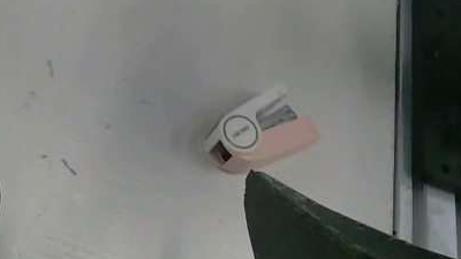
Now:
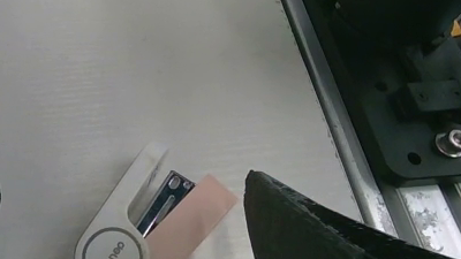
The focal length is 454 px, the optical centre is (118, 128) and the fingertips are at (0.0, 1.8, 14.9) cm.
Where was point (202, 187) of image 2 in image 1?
[301, 121]
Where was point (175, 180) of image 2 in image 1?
[287, 109]
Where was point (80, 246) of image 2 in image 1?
[224, 119]
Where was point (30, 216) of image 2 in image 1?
[188, 100]
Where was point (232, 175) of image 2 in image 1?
[321, 124]
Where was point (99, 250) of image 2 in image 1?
[234, 125]
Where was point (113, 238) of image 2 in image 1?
[244, 122]
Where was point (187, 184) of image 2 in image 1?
[293, 115]
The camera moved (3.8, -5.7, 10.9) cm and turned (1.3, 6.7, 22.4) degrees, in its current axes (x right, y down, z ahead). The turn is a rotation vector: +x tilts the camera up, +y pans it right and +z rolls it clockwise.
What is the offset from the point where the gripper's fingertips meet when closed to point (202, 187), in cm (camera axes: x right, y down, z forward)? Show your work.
In image 1: (301, 121)
Lens distortion: small
Without the rotation = (301, 121) rotated by (-1.3, -6.7, -22.4) degrees = (229, 75)
Disparity in y = 75 - 187 = -112 px
Pixels from centre = 75 - 128 = -53 px
Depth = (focal length * move down - pixels from centre * move ahead) / disparity = (454 * (-5.7) - (-53) * 10.9) / (-112) = (-2587.8 - (-577.7)) / (-112) = -2010.1 / (-112) = 17.9 cm
Right of the camera = (x - centre x) * depth / focal length = (202 - 118) * 17.9 / 454 = 3.3 cm
Down from the camera = (y - centre y) * depth / focal length = (187 - 128) * 17.9 / 454 = 2.3 cm
Offset = (right, down, depth) - fingertips = (3.3, 2.3, 17.9) - (0.0, 1.8, 14.9) = (3.3, 0.5, 3.0) cm
Would closing now pinch that exact spot? no
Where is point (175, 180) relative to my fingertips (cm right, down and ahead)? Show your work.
In image 1: (287, 109)
Lens distortion: small
Without the rotation = (287, 109) rotated by (-1.3, -6.7, -22.4) degrees = (213, 69)
Disparity in y = 69 - 180 = -111 px
Pixels from centre = 69 - 128 = -59 px
Depth = (focal length * move down - pixels from centre * move ahead) / disparity = (454 * (-5.7) - (-59) * 10.9) / (-111) = (-2587.8 - (-643.1)) / (-111) = -1944.7 / (-111) = 17.5 cm
Right of the camera = (x - centre x) * depth / focal length = (175 - 118) * 17.5 / 454 = 2.2 cm
Down from the camera = (y - centre y) * depth / focal length = (180 - 128) * 17.5 / 454 = 2.0 cm
Offset = (right, down, depth) - fingertips = (2.2, 2.0, 17.5) - (0.0, 1.8, 14.9) = (2.2, 0.2, 2.6) cm
Would closing now pinch that exact spot? no
